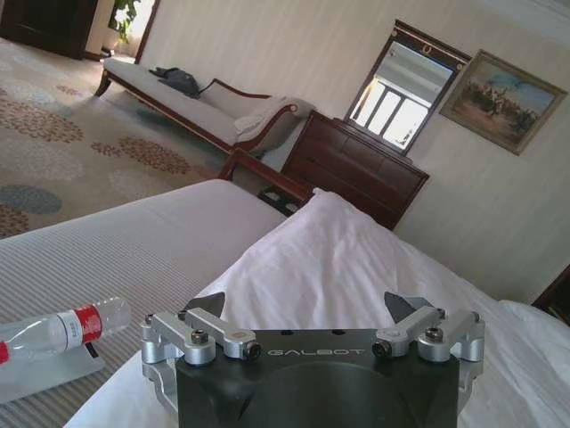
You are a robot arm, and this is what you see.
The width of the framed painting seen at (500, 102) is 0.8 metres.
